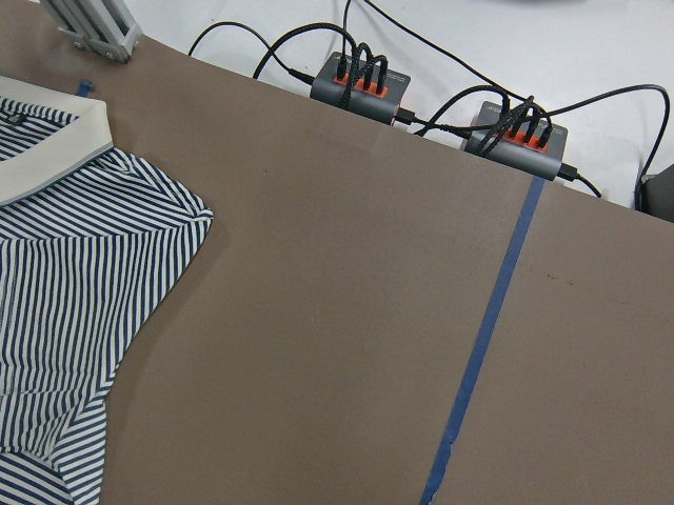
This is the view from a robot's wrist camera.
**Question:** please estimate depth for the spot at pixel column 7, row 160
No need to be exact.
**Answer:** Approx. 0.41 m.

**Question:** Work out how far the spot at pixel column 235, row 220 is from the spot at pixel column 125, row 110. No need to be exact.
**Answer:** Approx. 0.15 m.

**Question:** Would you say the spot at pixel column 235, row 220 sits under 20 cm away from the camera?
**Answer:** No.

